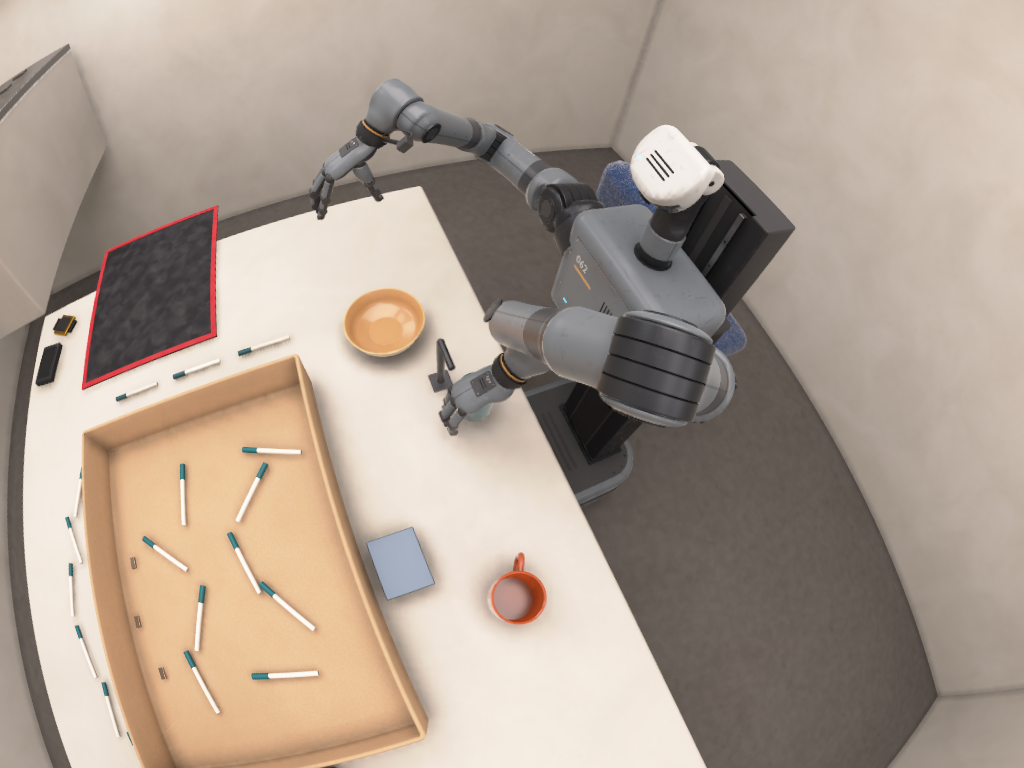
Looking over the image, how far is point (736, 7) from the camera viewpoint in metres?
1.472

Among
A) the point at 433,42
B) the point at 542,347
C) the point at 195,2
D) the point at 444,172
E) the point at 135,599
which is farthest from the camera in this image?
the point at 444,172

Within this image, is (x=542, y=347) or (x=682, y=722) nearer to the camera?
(x=542, y=347)

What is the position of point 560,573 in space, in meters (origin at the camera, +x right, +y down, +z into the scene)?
(0.090, 0.352, 0.775)

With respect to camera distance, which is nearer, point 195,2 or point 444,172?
point 195,2

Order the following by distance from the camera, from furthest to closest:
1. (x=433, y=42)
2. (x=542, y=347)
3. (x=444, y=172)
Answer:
1. (x=444, y=172)
2. (x=433, y=42)
3. (x=542, y=347)

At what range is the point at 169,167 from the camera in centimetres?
161.5

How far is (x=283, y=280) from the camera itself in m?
1.007

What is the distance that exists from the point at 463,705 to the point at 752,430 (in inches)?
69.18

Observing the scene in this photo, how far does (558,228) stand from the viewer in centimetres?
78.1

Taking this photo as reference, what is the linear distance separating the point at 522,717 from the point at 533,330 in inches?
26.06

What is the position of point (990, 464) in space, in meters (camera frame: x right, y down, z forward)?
(1.994, 0.335, 1.061)

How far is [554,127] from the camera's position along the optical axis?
253.8 cm

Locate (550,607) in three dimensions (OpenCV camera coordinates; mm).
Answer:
(70, 407, 742)

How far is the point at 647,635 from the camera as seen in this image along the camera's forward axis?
4.544 feet

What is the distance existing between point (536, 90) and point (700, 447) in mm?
2158

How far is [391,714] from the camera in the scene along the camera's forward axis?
600 mm

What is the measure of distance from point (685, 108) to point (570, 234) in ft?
6.905

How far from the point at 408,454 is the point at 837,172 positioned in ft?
6.760

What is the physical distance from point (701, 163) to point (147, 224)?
2689mm

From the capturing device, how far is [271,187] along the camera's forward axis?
2.066 meters

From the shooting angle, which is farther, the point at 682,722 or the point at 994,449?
the point at 994,449

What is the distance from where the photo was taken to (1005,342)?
3.067ft
